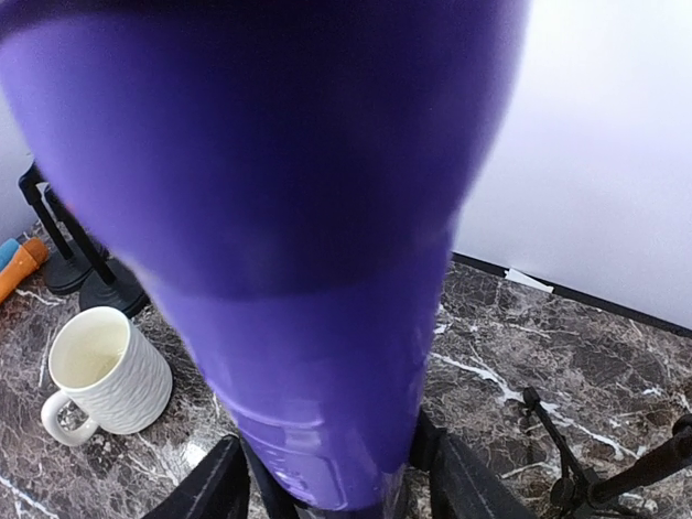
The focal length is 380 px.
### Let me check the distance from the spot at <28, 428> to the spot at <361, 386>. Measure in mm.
446 millimeters

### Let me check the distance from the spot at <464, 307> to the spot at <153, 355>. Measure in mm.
316 millimeters

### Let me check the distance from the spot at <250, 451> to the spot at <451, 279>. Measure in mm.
369 millimeters

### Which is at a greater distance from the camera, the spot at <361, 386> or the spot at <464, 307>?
the spot at <464, 307>

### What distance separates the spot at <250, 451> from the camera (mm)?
80 millimeters

